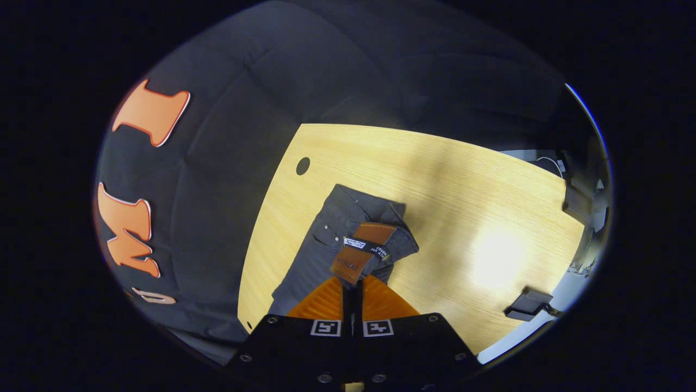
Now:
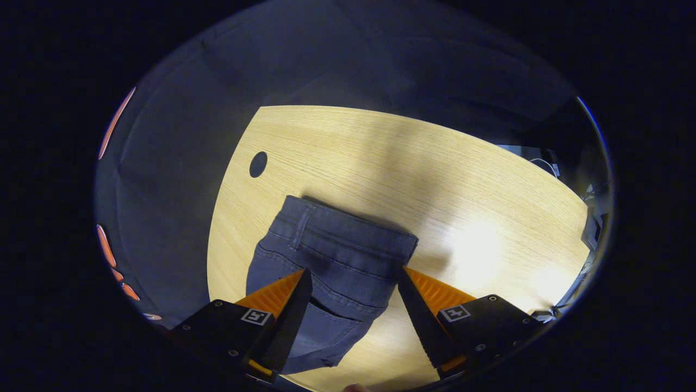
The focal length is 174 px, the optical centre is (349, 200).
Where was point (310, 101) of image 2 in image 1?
[341, 119]
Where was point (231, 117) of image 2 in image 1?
[280, 131]
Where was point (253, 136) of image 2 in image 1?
[297, 146]
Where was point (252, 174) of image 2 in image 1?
[298, 173]
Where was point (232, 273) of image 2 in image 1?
[272, 250]
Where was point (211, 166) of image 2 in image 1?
[263, 168]
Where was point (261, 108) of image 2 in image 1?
[302, 124]
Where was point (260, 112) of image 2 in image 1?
[302, 128]
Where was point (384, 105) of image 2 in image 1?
[403, 120]
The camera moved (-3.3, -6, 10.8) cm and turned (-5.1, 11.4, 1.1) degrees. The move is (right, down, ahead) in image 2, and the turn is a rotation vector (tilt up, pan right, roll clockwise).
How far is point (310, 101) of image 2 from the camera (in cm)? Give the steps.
Same point in image 1: (341, 119)
Lens distortion: too large to triangulate
Estimated depth ≈ 45.8 cm
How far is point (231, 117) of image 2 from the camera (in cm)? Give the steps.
Same point in image 1: (280, 131)
Lens distortion: too large to triangulate
Estimated depth ≈ 30.2 cm
